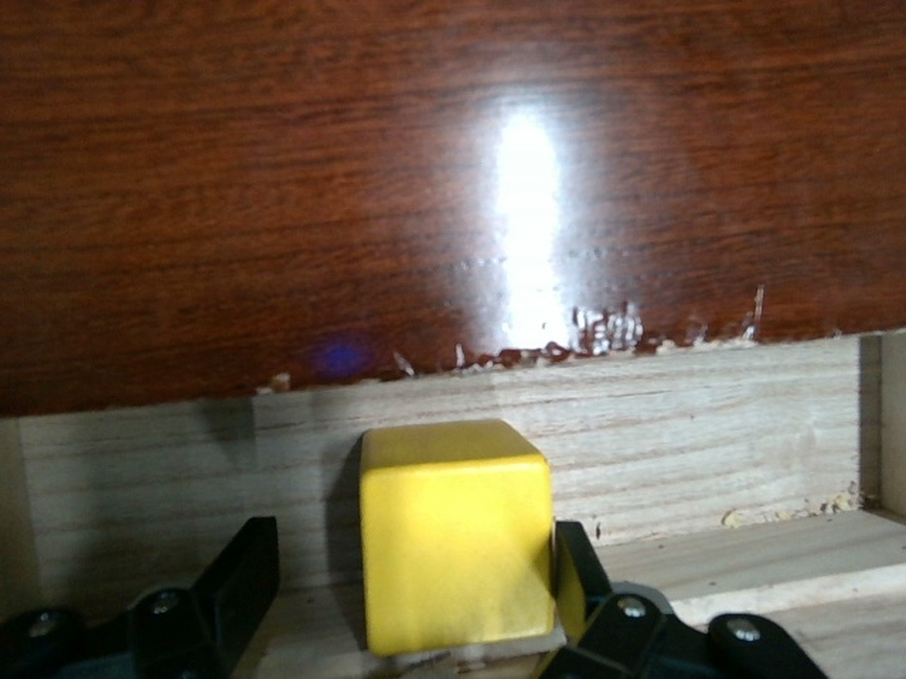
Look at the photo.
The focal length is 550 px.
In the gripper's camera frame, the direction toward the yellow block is up.
